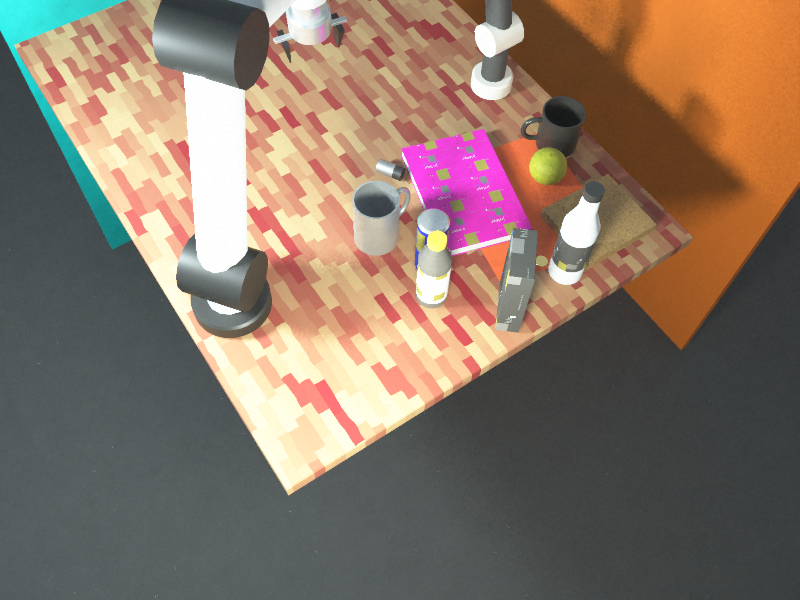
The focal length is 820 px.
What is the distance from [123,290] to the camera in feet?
7.471

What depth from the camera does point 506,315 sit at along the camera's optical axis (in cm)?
133.8

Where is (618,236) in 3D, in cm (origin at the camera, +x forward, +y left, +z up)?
(145.9, -38.7, 11.3)

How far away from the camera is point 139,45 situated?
5.586 ft

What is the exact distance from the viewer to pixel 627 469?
2.049 m

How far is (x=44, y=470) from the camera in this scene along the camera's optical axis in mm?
2017

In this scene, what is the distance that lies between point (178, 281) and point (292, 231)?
26.5 centimetres

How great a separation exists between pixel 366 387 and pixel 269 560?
0.796m

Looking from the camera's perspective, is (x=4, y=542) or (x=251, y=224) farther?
(x=4, y=542)

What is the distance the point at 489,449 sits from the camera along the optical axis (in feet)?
6.785

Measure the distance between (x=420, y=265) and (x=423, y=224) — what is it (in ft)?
0.225

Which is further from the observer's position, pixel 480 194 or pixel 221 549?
pixel 221 549

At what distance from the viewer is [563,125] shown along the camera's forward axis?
63.04 inches

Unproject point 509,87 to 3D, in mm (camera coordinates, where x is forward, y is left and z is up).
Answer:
(1634, -217, 422)

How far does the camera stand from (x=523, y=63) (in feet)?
7.200

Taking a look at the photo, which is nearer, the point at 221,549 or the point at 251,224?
the point at 251,224

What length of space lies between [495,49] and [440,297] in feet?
1.620
